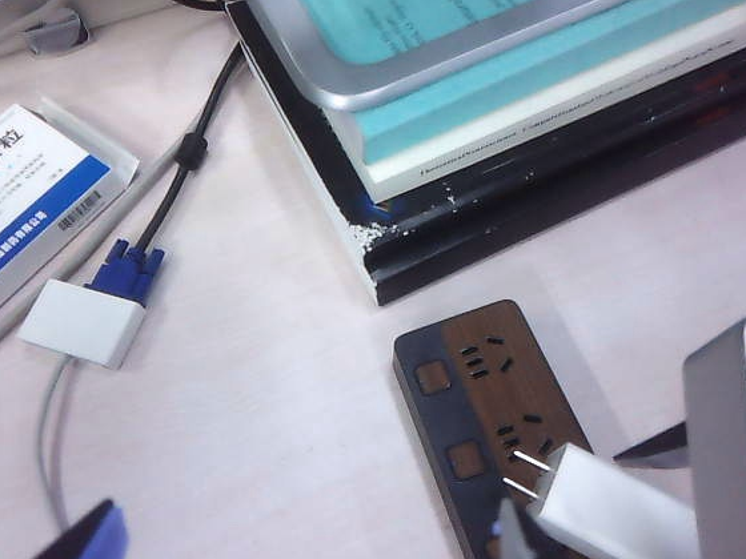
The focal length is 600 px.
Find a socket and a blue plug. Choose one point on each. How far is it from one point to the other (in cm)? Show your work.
Socket: pixel (484, 395), depth ≈ 29.8 cm
Blue plug: pixel (125, 273), depth ≈ 35.9 cm
Difference in the image plane ≈ 20.9 cm
Depth difference = 35.9 − 29.8 = 6.1 cm
Straight-line distance = √(difference in the image plane² + depth difference²) = √(20.9² + 6.1²) = 21.8 cm
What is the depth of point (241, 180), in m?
0.40
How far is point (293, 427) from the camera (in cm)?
32.8
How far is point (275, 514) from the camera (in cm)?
30.9
